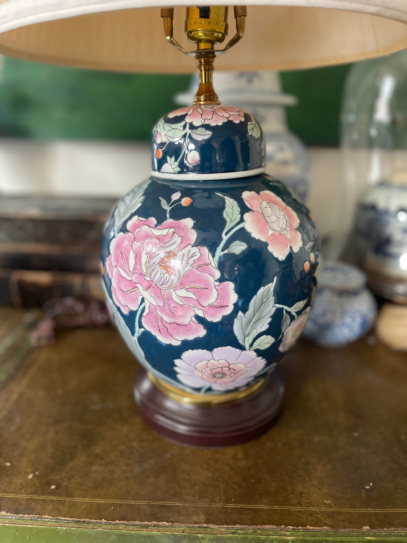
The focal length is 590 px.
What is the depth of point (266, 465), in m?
0.575
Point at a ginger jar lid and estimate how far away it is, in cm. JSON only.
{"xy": [207, 144], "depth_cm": 52.3}
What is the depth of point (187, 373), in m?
0.558
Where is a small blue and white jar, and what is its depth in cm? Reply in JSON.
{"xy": [340, 307], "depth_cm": 75.0}
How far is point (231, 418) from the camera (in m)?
0.602
